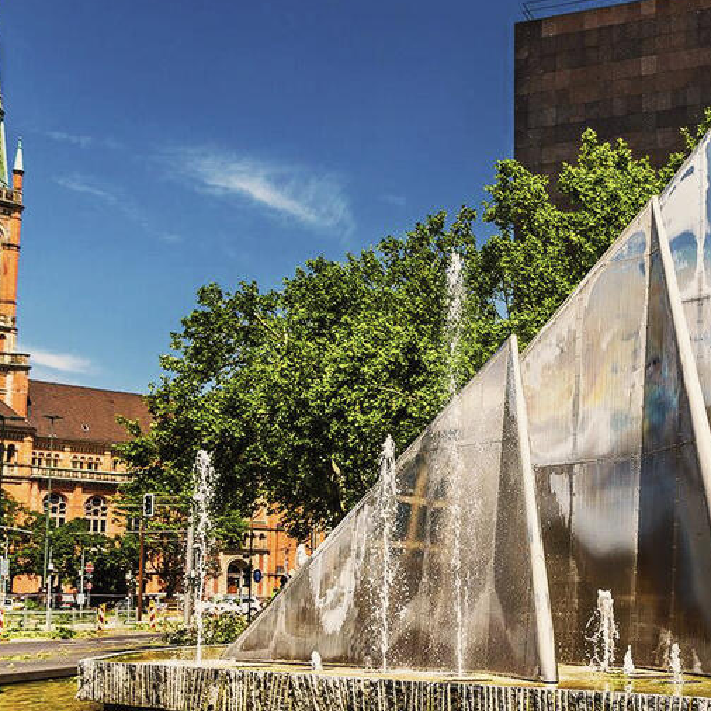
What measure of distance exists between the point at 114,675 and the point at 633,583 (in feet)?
21.4

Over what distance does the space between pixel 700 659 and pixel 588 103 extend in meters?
34.5

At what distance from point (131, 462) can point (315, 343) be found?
936 cm

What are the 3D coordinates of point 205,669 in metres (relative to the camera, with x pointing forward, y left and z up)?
(13.41, 1.76, -3.70)

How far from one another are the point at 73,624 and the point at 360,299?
15499mm

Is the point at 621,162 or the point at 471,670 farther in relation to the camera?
the point at 621,162

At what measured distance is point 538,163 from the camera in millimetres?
43266

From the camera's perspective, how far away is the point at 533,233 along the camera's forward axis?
3313cm

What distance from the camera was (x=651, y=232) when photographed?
14003 mm

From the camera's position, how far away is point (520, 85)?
4442 cm

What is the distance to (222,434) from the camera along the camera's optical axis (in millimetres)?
34447

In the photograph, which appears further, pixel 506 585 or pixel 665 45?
pixel 665 45

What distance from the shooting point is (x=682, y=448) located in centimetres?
1233

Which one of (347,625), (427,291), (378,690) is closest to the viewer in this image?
(378,690)

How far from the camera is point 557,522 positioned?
45.7 feet

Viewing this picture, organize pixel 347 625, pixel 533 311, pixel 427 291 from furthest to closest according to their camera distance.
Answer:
pixel 427 291
pixel 533 311
pixel 347 625

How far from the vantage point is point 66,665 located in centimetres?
2017

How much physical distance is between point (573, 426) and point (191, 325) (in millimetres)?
24557

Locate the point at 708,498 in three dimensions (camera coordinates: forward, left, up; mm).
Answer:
(11540, -3659, -1477)

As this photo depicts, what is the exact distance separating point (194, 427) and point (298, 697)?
75.0 ft

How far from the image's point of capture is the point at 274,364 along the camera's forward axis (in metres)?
32.1

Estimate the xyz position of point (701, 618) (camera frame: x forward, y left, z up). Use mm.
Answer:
(11528, -3572, -2716)

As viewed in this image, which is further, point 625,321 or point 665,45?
point 665,45
